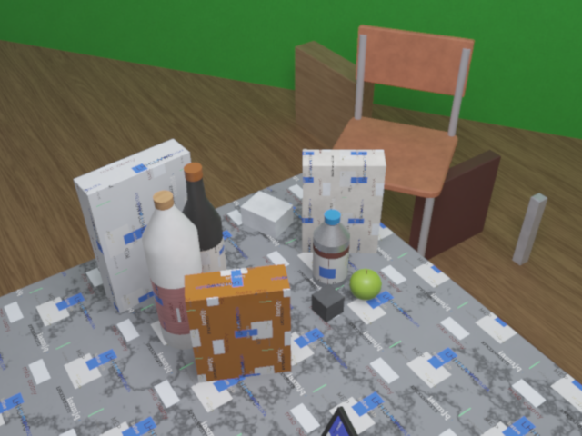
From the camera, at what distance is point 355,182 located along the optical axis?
3.902 ft

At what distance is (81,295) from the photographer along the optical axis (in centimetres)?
121.9

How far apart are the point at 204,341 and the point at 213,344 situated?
0.017 metres

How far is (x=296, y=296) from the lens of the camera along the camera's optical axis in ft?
3.984

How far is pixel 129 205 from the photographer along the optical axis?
3.499 ft

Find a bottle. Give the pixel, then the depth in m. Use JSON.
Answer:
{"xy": [171, 266], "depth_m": 0.986}

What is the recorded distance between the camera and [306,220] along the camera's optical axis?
4.108 feet

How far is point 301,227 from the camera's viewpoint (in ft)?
4.495

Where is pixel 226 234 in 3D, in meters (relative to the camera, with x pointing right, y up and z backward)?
(-0.138, -0.036, -1.354)

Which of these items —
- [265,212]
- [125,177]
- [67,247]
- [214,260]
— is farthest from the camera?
[67,247]

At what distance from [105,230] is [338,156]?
44.5cm

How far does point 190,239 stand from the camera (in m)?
0.984

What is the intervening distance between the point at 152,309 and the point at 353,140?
147.4 centimetres

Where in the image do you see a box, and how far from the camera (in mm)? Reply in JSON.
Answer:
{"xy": [267, 214], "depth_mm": 1328}

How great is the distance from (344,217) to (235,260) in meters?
0.240

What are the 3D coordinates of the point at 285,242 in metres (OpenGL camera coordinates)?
(-0.013, -0.051, -1.334)

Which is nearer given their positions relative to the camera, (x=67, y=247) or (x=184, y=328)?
(x=184, y=328)

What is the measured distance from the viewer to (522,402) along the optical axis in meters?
1.033

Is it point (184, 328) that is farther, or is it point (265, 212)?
point (265, 212)
